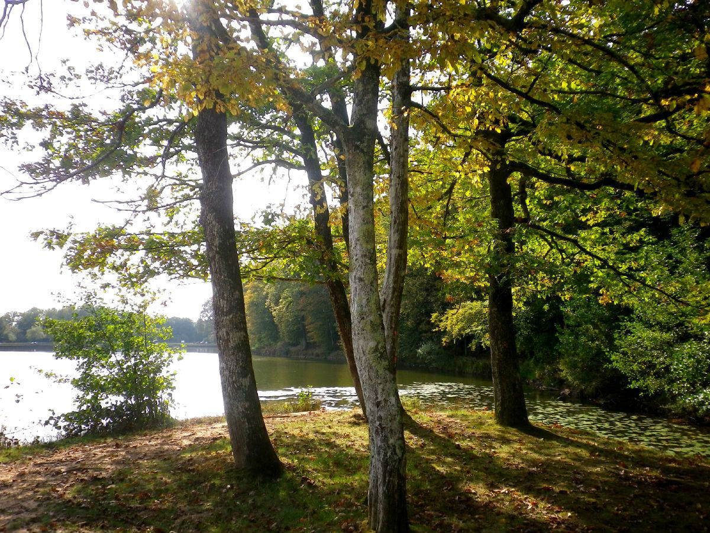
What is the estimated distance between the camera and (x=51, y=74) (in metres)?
7.42

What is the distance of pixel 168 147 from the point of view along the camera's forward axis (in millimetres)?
6742

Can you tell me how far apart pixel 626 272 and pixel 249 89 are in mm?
9156

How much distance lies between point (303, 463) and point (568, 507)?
3.60m

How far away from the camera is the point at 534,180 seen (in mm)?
10820

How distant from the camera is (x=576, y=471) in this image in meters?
6.60

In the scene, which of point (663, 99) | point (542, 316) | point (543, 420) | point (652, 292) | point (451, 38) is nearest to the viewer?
point (451, 38)

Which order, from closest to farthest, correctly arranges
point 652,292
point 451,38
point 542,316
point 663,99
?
point 451,38, point 663,99, point 652,292, point 542,316

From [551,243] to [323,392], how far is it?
13.9 meters

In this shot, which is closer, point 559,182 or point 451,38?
point 451,38

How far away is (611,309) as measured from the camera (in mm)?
18109

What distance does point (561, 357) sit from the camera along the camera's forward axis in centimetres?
2088

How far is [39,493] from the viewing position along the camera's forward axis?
554 centimetres

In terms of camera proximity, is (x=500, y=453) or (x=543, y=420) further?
(x=543, y=420)

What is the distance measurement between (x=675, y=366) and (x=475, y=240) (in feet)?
23.1

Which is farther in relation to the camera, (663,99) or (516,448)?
(516,448)

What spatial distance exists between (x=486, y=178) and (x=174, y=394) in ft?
59.2

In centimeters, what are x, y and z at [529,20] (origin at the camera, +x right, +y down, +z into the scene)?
(220, -309, 561)

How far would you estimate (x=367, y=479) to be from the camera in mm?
6062

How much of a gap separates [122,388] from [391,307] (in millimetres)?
7869

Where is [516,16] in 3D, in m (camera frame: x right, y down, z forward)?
(1.98, -3.07, 5.48)

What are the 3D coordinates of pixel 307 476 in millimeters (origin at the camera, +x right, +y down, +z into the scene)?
(-654, 2916, 6199)

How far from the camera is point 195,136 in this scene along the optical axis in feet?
22.0
